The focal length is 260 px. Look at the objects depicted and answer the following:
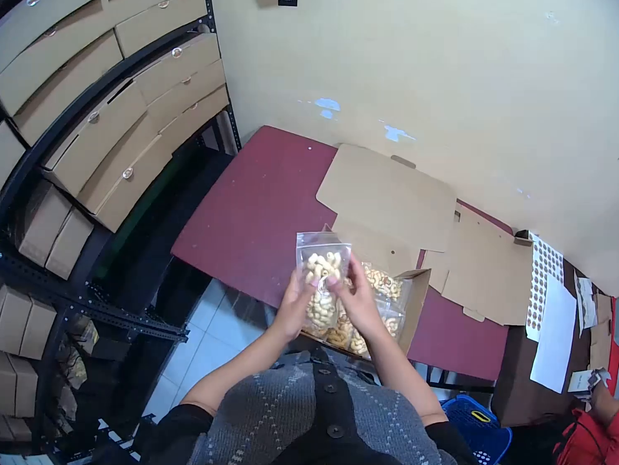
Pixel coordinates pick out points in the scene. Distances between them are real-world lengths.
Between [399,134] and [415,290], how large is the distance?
0.526m

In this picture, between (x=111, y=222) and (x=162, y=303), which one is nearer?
(x=111, y=222)

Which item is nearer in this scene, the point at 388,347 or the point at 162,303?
the point at 388,347

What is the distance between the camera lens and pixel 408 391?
0.366 m

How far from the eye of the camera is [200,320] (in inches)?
53.32

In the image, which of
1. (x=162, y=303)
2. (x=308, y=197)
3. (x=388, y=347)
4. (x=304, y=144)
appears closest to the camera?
(x=388, y=347)

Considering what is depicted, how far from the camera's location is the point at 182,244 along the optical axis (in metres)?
0.747

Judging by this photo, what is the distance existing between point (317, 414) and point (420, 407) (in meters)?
0.265

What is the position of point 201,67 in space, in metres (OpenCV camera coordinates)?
(-0.339, -0.513, 0.620)

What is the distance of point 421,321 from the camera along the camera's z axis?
68.5cm

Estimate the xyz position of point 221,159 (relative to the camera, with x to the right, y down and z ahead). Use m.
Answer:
(-0.510, -0.422, 1.383)

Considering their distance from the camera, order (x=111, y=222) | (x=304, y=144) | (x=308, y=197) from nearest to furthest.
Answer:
(x=111, y=222), (x=308, y=197), (x=304, y=144)

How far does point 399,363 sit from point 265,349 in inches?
8.92

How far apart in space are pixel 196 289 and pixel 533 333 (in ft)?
5.392

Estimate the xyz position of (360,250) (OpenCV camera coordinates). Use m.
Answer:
(0.161, 0.055, 0.791)

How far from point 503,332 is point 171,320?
1.599 meters

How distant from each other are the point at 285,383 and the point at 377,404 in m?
0.122

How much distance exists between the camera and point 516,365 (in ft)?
1.888

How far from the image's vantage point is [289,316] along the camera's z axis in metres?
0.374

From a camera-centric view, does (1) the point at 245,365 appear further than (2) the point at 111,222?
No

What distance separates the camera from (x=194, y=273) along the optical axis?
132.5cm

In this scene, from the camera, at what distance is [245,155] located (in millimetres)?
952

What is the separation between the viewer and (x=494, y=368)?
581 mm
